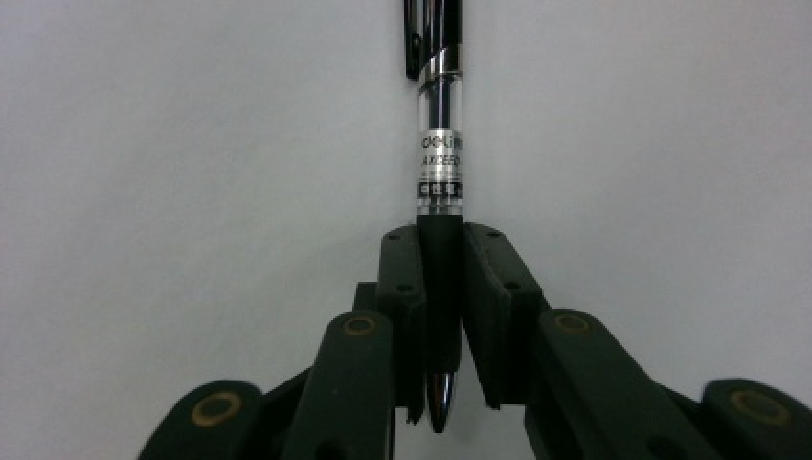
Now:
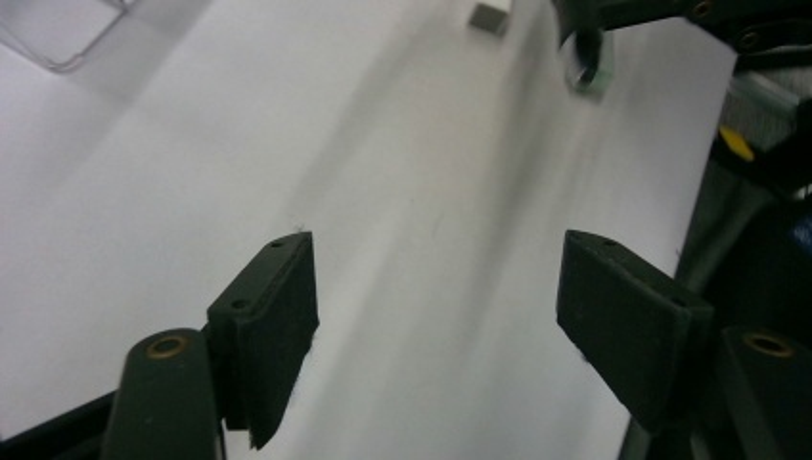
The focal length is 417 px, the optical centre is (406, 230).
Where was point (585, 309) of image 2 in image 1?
on the gripper
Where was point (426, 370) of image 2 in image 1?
[792, 135]
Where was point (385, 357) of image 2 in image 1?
[732, 102]
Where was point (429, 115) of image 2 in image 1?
out of view
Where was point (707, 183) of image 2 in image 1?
out of view
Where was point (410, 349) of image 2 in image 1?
[772, 99]
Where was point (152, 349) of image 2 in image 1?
on the gripper
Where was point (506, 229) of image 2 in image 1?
out of view
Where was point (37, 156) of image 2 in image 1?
out of view
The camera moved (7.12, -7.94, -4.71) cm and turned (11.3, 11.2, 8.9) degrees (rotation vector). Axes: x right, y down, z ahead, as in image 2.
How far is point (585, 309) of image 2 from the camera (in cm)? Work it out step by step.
Match in image 1: it moves with the camera, so can't triangulate
Depth ≈ 9.2 cm
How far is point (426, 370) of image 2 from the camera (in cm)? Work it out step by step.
Match in image 1: (792, 135)
Lens distortion: small
With the camera's turn undone = (792, 135) rotated by (-11.3, -11.2, -8.9) degrees = (644, 183)
Parallax in x = 644 − 426 = 218 px
Pixels from centre = 644 − 406 = 238 px
Depth = (focal length × move right − pixels from centre × move ahead) ÷ parallax = (417 × 7.12 − 238 × (-4.71)) ÷ 218 = (2969.04 − (-1120.98)) ÷ 218 = 4090.02 ÷ 218 = 18.8 cm
